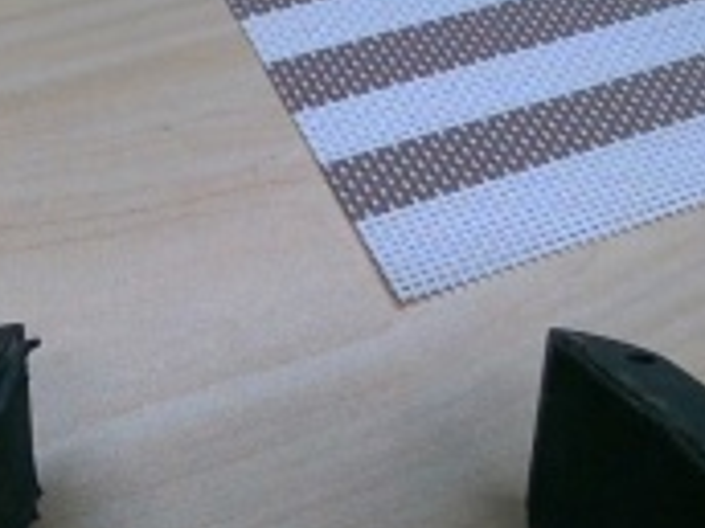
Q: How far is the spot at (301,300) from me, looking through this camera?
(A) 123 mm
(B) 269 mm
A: (A)
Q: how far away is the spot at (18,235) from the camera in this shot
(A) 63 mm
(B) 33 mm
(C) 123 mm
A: (C)
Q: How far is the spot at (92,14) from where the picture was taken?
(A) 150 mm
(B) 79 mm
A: (A)
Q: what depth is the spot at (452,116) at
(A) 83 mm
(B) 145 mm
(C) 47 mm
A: (B)
